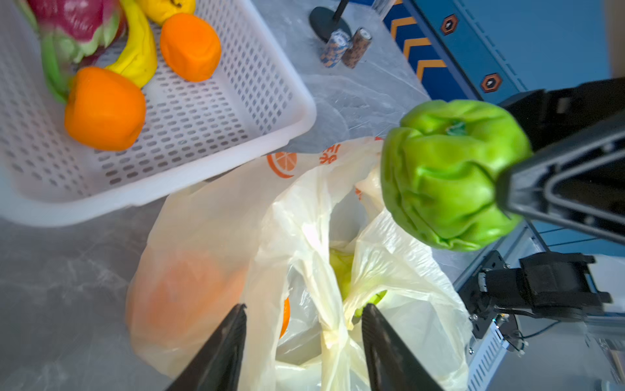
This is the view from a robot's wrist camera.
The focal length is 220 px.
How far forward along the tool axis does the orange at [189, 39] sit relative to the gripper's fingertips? About 274 mm.
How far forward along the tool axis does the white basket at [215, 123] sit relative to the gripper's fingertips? About 260 mm.
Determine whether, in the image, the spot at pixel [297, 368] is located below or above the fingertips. Below.
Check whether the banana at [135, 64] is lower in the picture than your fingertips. No.
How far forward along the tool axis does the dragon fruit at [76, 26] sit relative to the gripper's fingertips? About 213 mm.
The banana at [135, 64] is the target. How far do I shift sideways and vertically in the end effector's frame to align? 197 mm left, 98 mm up.
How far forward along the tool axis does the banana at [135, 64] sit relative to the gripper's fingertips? About 237 mm.
